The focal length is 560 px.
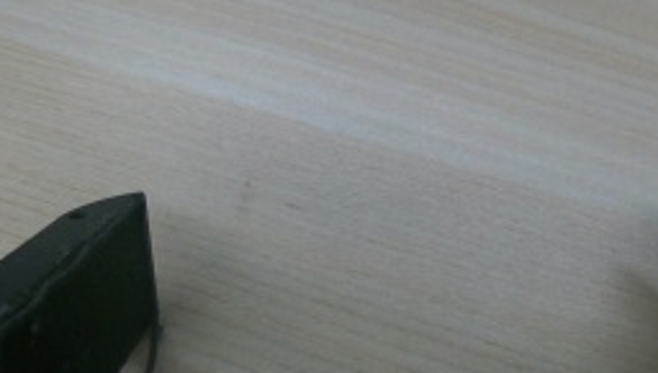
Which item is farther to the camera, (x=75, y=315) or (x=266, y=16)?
(x=266, y=16)

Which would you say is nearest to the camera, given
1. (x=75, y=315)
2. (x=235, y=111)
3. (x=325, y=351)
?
(x=75, y=315)

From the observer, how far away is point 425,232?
10.7 cm

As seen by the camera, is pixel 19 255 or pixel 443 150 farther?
pixel 443 150

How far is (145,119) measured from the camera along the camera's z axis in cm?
12.1

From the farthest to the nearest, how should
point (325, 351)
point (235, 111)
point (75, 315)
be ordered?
point (235, 111) → point (325, 351) → point (75, 315)

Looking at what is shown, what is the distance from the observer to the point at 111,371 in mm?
75

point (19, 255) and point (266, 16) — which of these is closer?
point (19, 255)

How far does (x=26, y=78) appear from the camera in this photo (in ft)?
0.420

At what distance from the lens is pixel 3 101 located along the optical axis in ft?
0.411

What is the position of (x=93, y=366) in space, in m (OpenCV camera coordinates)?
(-0.028, 0.022, 0.070)

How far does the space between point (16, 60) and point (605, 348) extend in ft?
0.448

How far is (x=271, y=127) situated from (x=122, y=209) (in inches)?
1.86

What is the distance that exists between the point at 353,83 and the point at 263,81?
0.065ft

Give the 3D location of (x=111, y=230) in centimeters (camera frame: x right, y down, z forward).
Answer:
(-2.8, 0.6, 7.4)

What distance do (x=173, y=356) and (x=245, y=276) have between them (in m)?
0.018

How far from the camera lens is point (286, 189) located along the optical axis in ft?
0.369

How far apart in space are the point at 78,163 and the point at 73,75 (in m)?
0.023

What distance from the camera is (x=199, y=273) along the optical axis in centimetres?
10.6

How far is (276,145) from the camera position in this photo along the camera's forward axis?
11.7cm

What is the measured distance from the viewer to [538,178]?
0.110 metres

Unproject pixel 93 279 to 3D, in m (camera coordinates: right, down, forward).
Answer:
(-0.028, 0.011, 0.070)
